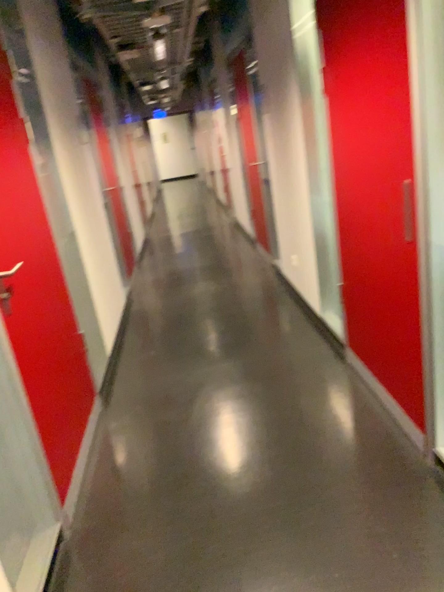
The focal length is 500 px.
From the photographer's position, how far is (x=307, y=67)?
248 centimetres

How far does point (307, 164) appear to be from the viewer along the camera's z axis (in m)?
3.10

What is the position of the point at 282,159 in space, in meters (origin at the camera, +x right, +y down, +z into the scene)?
(0.44, -0.93, 3.54)

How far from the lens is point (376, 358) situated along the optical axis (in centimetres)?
234

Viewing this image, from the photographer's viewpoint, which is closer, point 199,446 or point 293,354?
point 199,446

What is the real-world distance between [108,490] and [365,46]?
6.89 feet

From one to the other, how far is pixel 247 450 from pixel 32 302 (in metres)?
1.18

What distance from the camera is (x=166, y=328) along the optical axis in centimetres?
398

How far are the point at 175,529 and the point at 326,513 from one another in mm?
575

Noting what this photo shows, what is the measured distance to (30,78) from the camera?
2.91m

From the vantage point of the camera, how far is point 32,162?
2.79m

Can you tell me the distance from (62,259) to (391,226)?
201 centimetres

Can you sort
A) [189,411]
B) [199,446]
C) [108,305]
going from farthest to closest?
[108,305] > [189,411] > [199,446]

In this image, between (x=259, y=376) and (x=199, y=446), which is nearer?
(x=199, y=446)

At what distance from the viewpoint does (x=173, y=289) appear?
4930 mm

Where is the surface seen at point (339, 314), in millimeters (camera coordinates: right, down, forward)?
(676, 142, 2814)

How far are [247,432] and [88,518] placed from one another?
82 cm

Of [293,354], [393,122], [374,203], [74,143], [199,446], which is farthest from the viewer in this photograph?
[74,143]

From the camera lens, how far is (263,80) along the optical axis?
139 inches

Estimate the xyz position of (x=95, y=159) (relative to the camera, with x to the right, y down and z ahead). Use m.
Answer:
(-1.21, -1.25, 4.77)

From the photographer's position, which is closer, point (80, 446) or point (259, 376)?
point (80, 446)

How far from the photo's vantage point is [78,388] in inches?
105

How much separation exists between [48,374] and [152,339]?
1618mm
